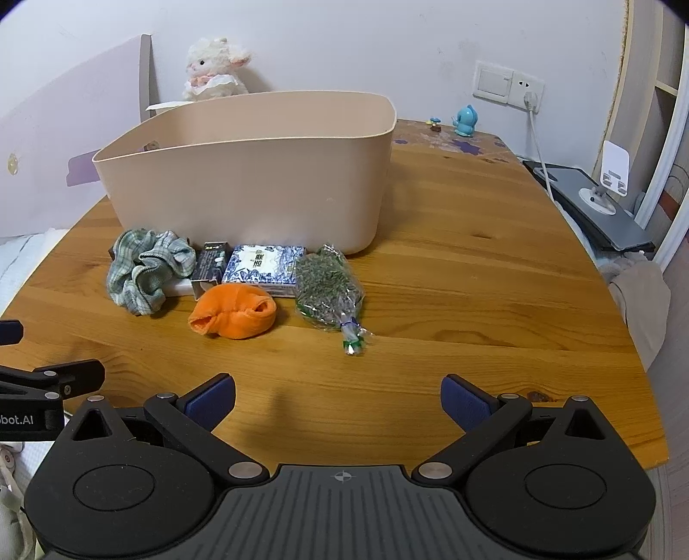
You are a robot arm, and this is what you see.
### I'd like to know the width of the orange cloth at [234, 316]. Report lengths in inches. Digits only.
1.6

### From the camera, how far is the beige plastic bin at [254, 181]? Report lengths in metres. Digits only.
0.225

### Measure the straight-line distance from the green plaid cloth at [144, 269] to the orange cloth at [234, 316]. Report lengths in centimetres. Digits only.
8.6

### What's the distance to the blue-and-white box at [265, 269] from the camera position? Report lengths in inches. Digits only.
9.9

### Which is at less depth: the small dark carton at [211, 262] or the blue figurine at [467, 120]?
small dark carton

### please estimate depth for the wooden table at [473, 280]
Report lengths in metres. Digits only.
0.281

